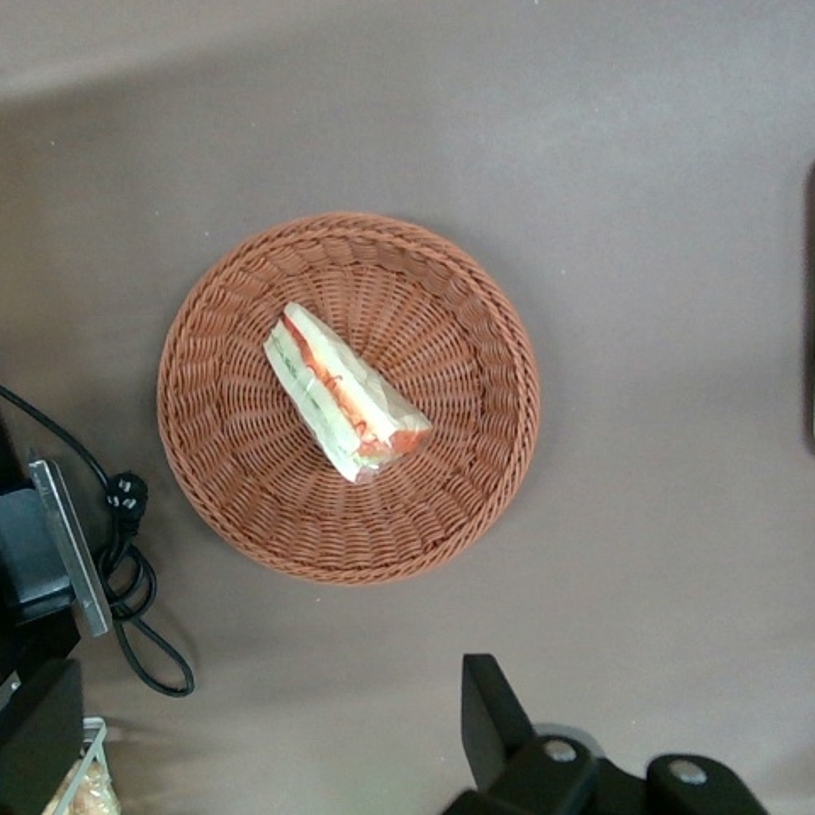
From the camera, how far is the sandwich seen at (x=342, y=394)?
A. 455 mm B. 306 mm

A

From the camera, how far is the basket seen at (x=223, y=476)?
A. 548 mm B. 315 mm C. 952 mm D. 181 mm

A

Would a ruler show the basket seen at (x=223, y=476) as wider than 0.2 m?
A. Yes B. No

A

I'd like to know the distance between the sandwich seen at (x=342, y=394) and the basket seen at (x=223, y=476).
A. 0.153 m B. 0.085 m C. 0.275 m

A

